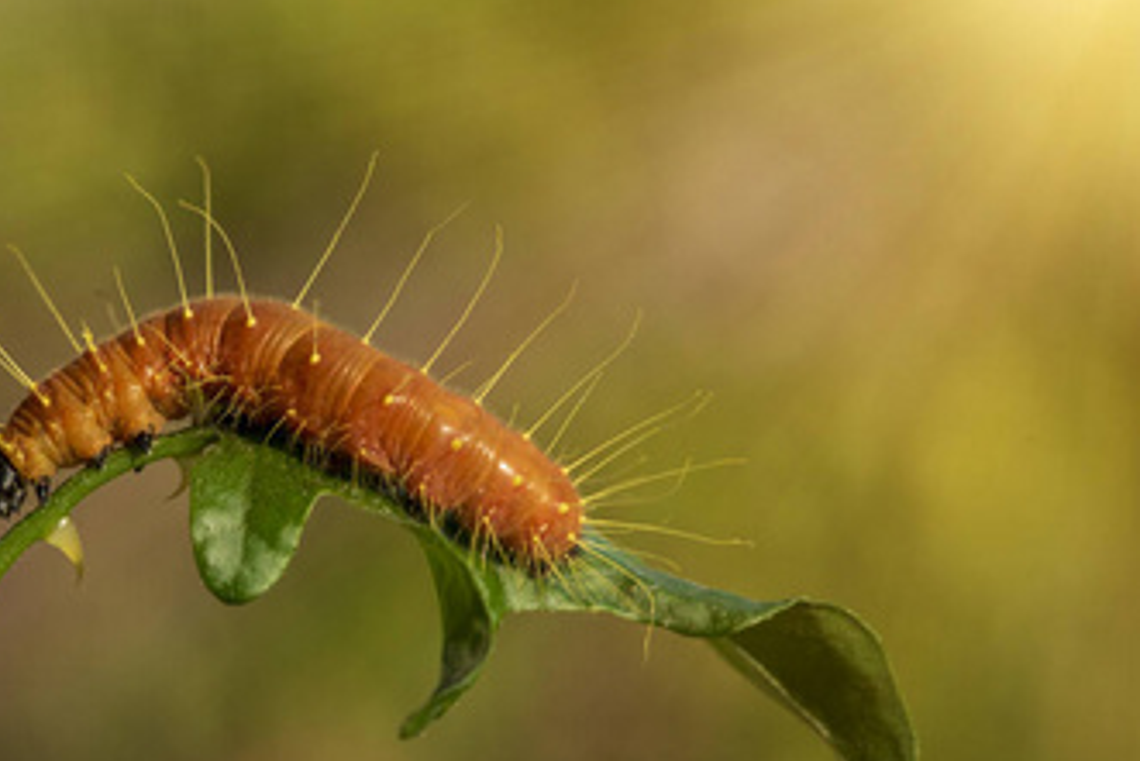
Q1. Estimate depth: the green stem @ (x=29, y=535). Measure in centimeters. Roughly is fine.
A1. Approximately 12 cm.

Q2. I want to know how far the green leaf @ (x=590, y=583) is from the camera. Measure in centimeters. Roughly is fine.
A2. Maybe 13 cm.

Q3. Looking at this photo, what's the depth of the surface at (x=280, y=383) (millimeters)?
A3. That's 142 mm.

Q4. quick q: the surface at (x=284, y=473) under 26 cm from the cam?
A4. Yes.

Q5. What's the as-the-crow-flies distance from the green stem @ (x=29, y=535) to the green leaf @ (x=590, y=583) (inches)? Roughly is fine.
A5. They're about 1 in apart.

